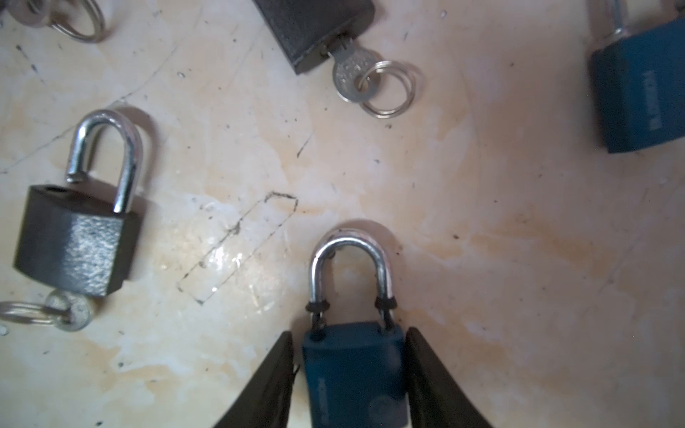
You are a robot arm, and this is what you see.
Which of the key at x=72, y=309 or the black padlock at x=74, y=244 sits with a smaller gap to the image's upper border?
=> the black padlock
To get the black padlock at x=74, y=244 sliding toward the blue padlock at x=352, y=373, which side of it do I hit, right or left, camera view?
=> left
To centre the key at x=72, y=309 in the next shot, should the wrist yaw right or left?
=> left
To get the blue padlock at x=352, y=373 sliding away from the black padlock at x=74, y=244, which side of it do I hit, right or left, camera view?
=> left
